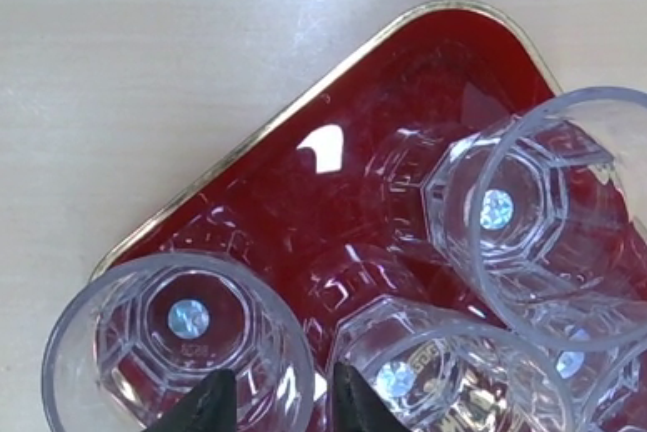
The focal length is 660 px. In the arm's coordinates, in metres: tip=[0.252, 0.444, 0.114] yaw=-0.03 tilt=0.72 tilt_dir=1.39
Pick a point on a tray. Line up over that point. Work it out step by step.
Tray: at (320, 160)
Going straight down, the gripper lands at: (267, 327)
Gap right in the picture ≈ 0.019 m
Gap up in the picture ≈ 0.052 m
Picture right, in the arm's axes = (cos(yaw), sin(yaw)) = (cos(-0.03), sin(-0.03)) = (1.000, -0.030)
Picture up, in the arm's axes = (-sin(yaw), cos(yaw)) = (0.030, 1.000)
Move = gap right × picture right + gap up × picture up = 0.019 × (1.000, -0.030) + 0.052 × (0.030, 1.000) = (0.021, 0.051) m
Goal = tip + move = (0.252, 0.444) + (0.021, 0.051) = (0.273, 0.495) m
Distance to move = √(0.021² + 0.051²) = 0.055 m
Lined up already (within 0.02 m)? 0.055 ≥ 0.02, so no
